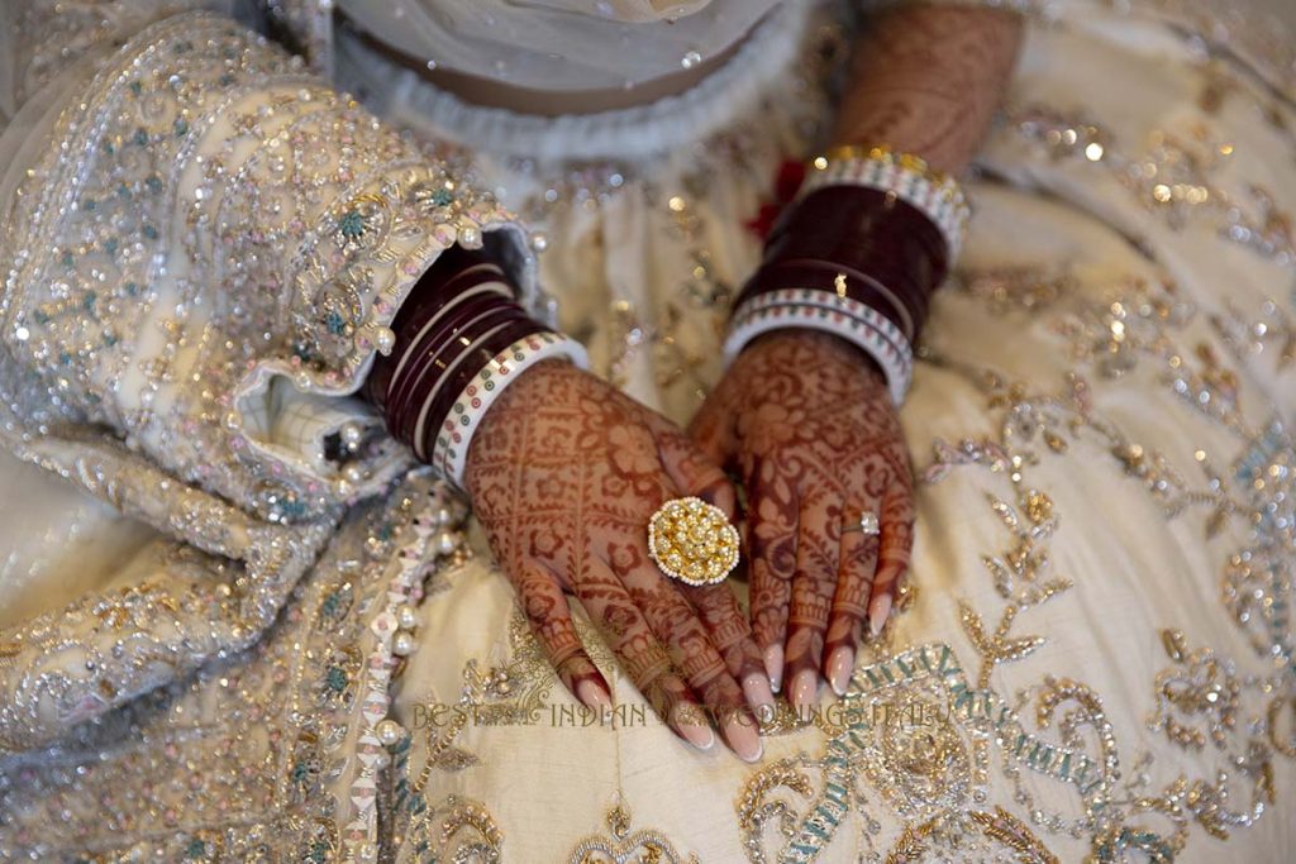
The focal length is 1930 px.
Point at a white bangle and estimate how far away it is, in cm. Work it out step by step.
Position in the image: (825, 325)
Edges: (735, 315), (911, 362)
Span in the image = √((911 - 735)² + (362 - 315)²) = 182 px
True span ≈ 6.7 cm
Distance from the camera = focal length × true span / span in the image = 1930 × 6.7 / 182 = 71.0 cm
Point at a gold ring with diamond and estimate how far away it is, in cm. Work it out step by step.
Position in the image: (692, 542)
Edges: (656, 511), (730, 572)
Span in the image = √((730 - 656)² + (572 - 511)²) = 96 px
True span ≈ 3.2 cm
Distance from the camera = focal length × true span / span in the image = 1930 × 3.2 / 96 = 64.3 cm
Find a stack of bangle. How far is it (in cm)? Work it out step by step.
Position in the image: (857, 256)
Edges: (733, 357), (934, 172)
Span in the image = √((934 - 733)² + (357 - 172)²) = 273 px
True span ≈ 10.3 cm
Distance from the camera = focal length × true span / span in the image = 1930 × 10.3 / 273 = 72.8 cm
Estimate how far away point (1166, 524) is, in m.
0.683
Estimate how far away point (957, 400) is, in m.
0.710
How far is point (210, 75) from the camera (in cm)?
66.5
